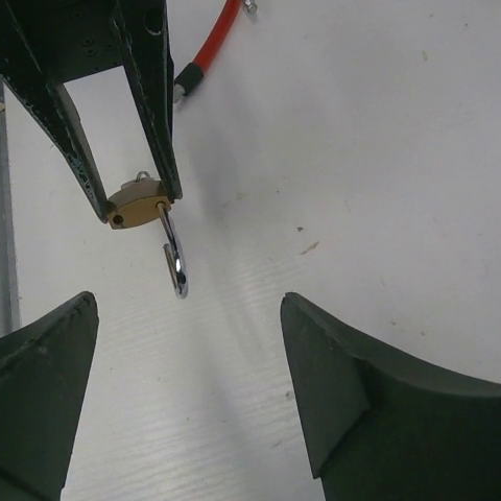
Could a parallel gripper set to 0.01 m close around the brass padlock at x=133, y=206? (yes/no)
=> No.
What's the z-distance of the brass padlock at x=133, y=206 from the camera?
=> About 0.188 m.
